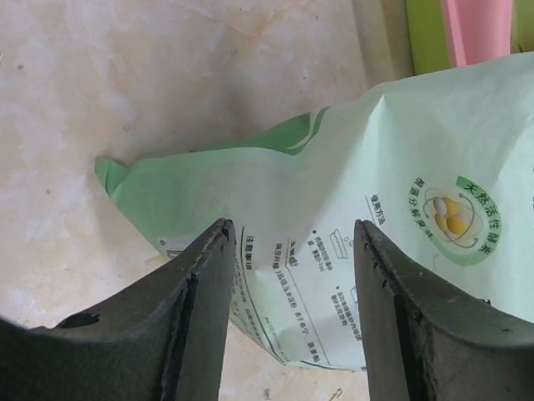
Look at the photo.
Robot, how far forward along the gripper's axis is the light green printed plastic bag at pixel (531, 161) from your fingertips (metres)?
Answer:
0.053 m from the fingertips.
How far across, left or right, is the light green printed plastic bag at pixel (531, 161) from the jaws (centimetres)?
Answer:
Roughly 10.3 cm right.
